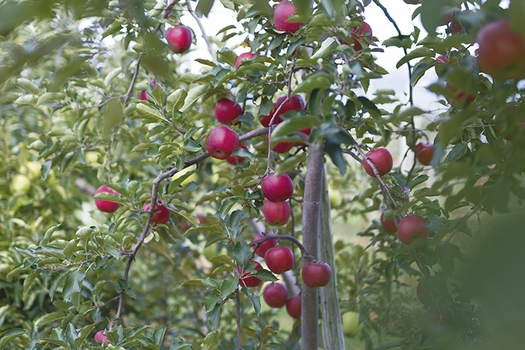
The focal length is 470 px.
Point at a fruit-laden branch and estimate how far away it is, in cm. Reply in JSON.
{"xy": [153, 212], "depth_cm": 125.9}
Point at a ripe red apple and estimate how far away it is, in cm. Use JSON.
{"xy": [502, 51], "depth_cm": 59.2}
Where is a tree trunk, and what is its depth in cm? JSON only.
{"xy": [311, 292], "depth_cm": 140.6}
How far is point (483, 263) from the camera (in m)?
0.47
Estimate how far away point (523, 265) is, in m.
0.46
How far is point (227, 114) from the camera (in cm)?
136.6
